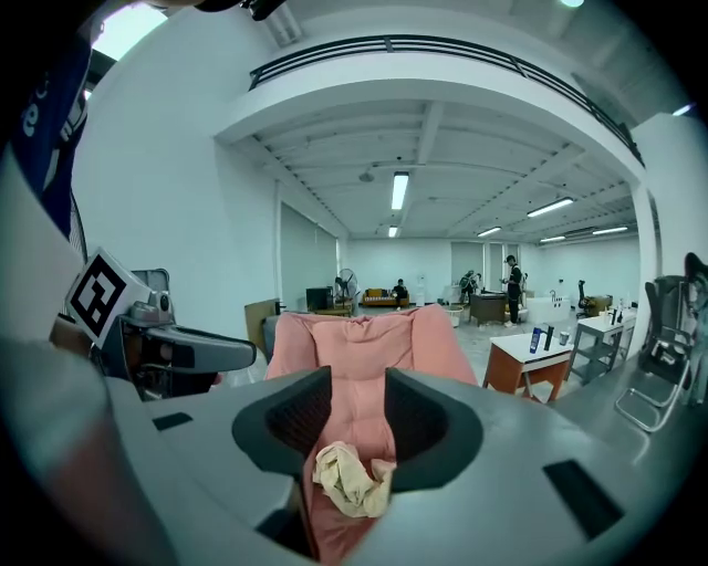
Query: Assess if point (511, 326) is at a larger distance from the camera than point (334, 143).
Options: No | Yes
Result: Yes
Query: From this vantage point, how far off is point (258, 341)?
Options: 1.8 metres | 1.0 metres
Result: 1.8 metres
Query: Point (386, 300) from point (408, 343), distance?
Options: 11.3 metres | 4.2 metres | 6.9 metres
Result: 4.2 metres
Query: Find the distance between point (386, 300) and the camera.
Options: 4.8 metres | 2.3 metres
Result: 4.8 metres
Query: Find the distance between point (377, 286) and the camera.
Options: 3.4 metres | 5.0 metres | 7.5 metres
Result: 5.0 metres
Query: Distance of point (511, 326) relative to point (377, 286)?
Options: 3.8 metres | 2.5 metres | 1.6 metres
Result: 3.8 metres
